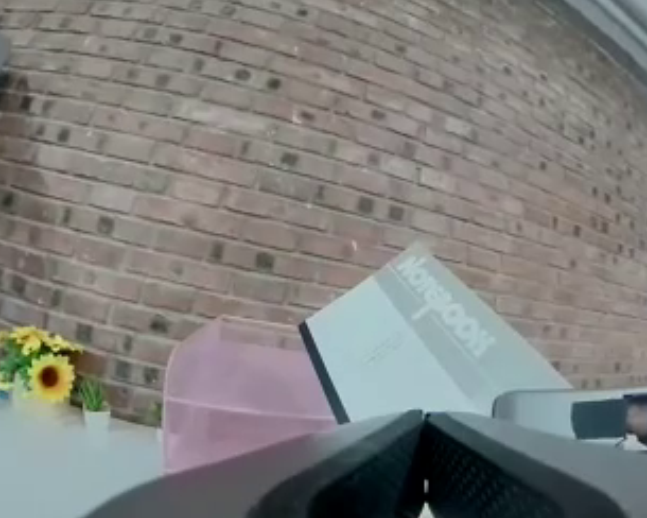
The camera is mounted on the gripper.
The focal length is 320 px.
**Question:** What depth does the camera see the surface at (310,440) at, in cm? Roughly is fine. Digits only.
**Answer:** 9

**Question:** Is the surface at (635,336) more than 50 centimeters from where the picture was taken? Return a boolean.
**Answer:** true

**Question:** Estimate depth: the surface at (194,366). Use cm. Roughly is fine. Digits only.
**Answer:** 36

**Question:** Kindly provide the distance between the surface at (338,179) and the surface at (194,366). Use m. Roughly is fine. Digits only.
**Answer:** 0.52

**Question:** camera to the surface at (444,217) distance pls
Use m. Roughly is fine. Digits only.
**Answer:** 0.77

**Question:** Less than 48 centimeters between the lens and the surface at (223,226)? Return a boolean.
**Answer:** false

